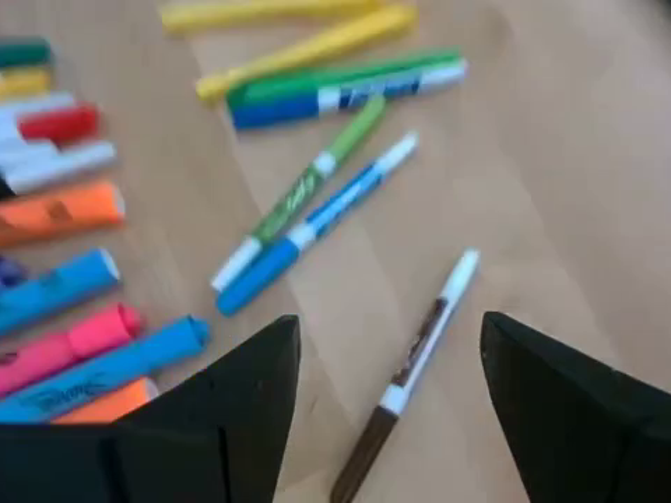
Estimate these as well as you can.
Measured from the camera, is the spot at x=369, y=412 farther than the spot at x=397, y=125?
no
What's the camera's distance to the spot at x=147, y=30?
It's roughly 258 mm from the lens.
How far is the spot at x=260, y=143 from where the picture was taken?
The spot at x=260, y=143 sits about 243 mm away.
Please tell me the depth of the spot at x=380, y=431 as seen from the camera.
About 201 mm.
